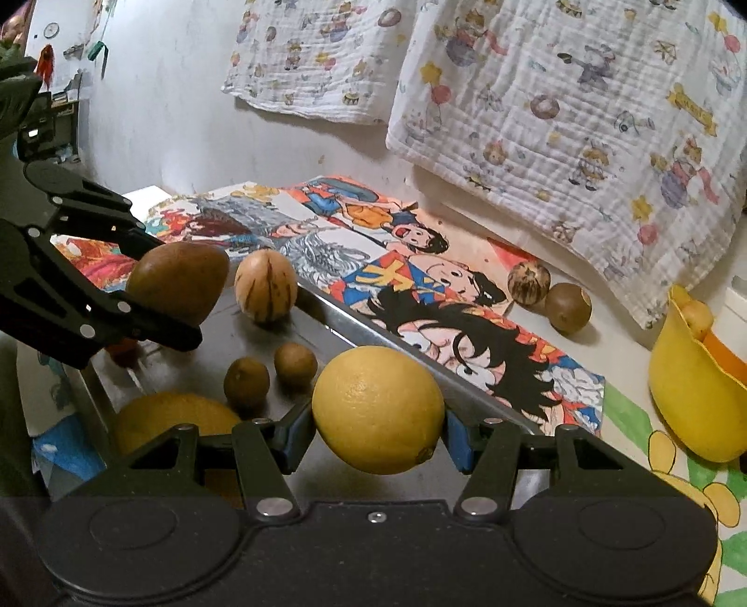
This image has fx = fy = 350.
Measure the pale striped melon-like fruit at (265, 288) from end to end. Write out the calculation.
Real size ≈ 5.4 cm
Edges: (261, 249), (269, 322)
Size in pixels = √((269 − 261)² + (322 − 249)²) = 73 px
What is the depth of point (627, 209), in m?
0.31
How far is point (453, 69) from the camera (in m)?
0.34
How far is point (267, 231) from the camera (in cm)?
37.3
